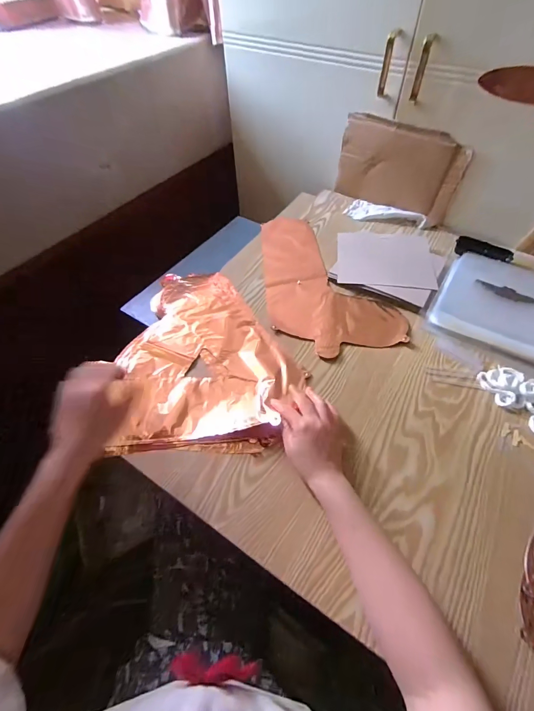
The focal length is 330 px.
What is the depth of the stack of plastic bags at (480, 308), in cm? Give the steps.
Opposite edges: (426, 312), (533, 354)
Actual span ≈ 21.6 cm
Apparent span = sqrt((533 - 426)^2 + (354 - 312)^2) = 115 px
Depth = focal length * actual span / apparent span = 330 * 21.6 / 115 = 62.0 cm
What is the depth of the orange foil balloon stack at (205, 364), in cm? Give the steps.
Opposite edges: (116, 363), (296, 364)
Actual span ≈ 32.2 cm
Apparent span = sqrt((296 - 116)^2 + (364 - 363)^2) = 180 px
Depth = focal length * actual span / apparent span = 330 * 32.2 / 180 = 59.0 cm
